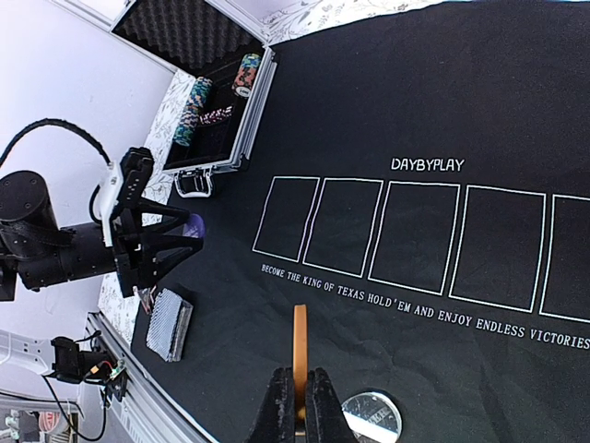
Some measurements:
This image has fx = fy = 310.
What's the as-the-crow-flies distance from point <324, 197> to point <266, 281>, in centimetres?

They're about 11.2 cm apart.

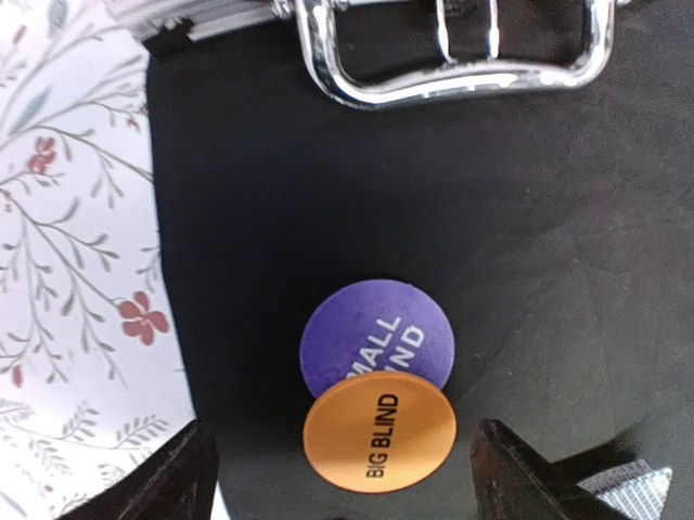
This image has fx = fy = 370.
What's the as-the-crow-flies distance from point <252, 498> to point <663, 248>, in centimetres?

They're about 18.7 cm apart.

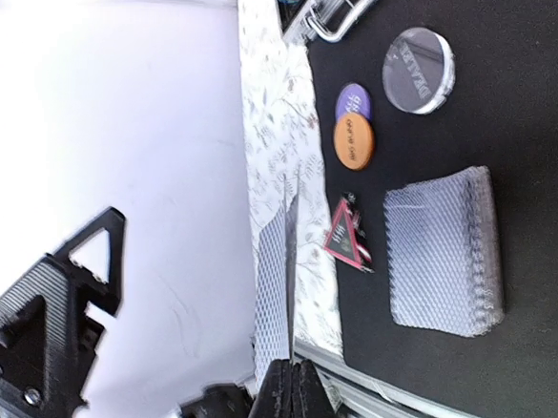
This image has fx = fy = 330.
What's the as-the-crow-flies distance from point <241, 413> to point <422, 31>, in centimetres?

They're about 39.1 cm apart.

